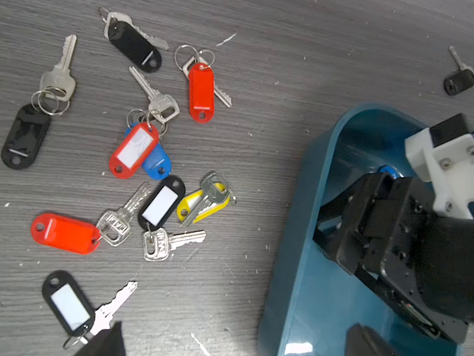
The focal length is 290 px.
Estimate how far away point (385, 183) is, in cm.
19.6
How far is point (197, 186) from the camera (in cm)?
26.0
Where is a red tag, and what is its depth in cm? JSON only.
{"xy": [202, 107], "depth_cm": 26.1}
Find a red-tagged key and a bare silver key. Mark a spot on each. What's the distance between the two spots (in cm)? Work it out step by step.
Red-tagged key: pixel (59, 231), depth ≈ 22.2 cm
Bare silver key: pixel (56, 78), depth ≈ 23.2 cm
Difference in the image plane ≈ 11.2 cm
Depth difference = 23.2 − 22.2 = 1.0 cm
Total distance = √(difference in the image plane² + depth difference²) = √(11.2² + 1.0²) = 11.2 cm
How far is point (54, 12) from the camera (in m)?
0.238
